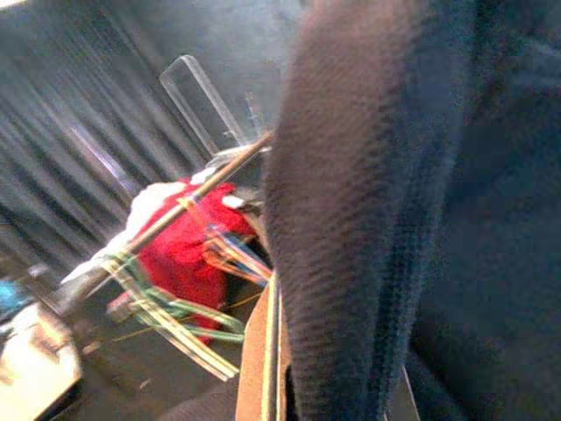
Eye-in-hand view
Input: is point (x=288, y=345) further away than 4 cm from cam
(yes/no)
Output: yes
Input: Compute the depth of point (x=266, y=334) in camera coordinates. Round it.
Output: approximately 7 cm
